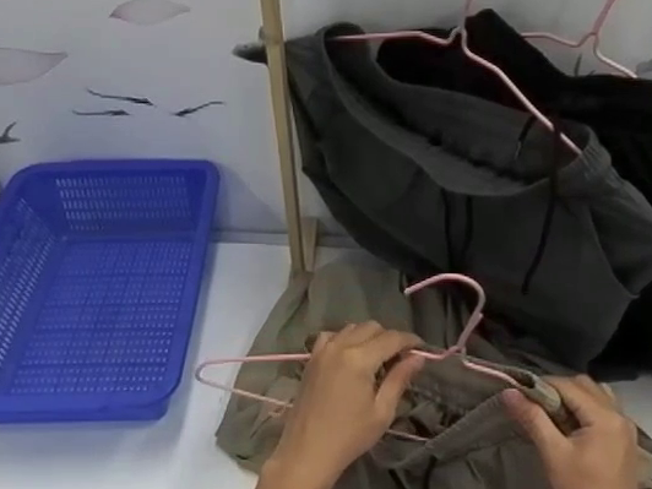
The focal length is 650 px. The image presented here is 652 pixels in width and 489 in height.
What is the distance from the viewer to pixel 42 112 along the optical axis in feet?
2.73

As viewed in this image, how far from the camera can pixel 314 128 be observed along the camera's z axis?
29.21 inches

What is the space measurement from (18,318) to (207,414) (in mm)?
274

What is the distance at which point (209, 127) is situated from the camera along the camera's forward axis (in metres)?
0.82

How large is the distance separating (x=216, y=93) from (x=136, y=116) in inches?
4.53

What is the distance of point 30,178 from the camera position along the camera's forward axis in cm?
86.3

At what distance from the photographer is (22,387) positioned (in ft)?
2.52

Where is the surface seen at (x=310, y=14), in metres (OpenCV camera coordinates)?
(-0.017, -0.248, 0.686)

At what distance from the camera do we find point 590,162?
51.2cm

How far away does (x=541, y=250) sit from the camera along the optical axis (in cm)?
56.5

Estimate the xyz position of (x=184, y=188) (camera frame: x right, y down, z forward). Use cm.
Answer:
(-19.0, -7.6, 87.7)

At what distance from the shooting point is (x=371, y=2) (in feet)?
2.19

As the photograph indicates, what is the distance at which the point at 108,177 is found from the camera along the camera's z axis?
2.900 feet

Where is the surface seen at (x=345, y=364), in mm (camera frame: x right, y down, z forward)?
(15, 88, 492)
